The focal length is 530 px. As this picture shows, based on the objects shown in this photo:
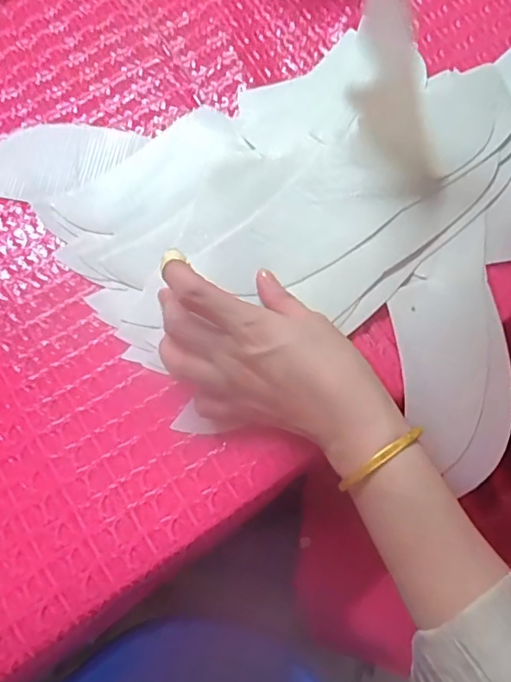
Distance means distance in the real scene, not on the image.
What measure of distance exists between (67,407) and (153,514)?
8.3 centimetres

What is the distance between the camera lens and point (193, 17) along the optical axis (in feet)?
1.314

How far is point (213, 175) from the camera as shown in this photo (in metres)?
0.341

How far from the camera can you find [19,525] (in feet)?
1.009

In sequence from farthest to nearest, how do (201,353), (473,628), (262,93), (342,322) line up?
(262,93), (342,322), (201,353), (473,628)

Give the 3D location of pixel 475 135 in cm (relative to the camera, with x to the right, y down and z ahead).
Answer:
(14.8, -13.7, 34.2)

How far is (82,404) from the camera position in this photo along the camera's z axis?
32.6 cm

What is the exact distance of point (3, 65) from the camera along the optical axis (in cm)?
39.9

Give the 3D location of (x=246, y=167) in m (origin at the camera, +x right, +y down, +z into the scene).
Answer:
(-0.005, -0.110, 0.338)

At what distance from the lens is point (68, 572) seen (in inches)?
11.67

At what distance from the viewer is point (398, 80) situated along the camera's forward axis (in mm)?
343

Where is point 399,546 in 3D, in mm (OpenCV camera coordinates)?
(71, 101, 254)

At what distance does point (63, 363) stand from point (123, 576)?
0.424ft

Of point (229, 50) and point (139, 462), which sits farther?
point (229, 50)

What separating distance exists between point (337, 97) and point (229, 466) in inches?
9.74

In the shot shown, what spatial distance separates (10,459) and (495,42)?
438 millimetres

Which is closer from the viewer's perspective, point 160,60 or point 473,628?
point 473,628

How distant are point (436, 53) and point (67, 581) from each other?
16.66 inches

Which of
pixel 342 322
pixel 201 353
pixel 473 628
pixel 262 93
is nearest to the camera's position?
pixel 473 628

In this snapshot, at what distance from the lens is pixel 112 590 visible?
0.295 m

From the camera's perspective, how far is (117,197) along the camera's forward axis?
13.78 inches

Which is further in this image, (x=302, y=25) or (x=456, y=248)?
(x=302, y=25)

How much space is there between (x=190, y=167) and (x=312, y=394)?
17.6cm
